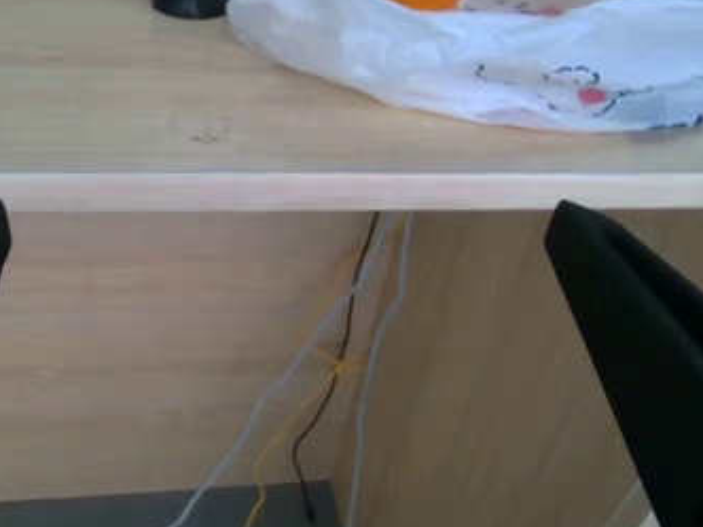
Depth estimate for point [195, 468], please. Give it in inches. 45.9
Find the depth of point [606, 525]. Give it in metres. 0.582
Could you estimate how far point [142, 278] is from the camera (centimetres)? 88.2
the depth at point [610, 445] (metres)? 0.573
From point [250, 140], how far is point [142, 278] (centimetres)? 62.0
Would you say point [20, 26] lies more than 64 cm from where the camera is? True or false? False
